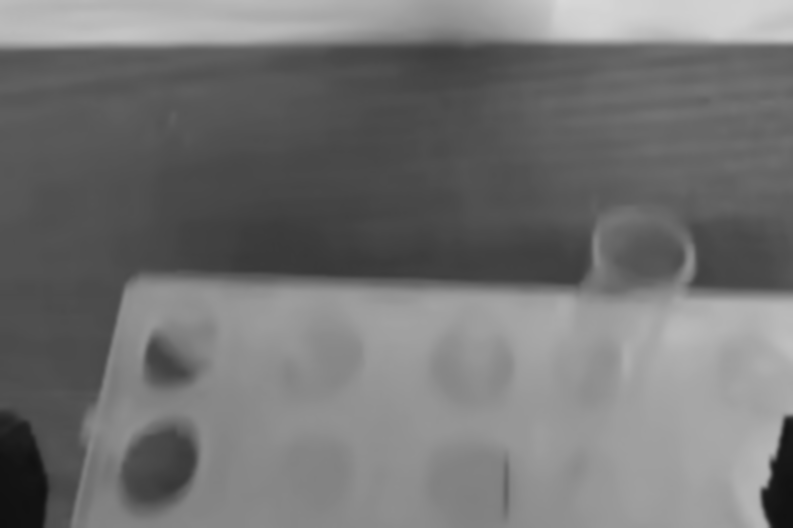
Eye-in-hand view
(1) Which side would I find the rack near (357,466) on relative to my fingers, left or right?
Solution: left
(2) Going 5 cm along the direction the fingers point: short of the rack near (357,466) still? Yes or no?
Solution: no
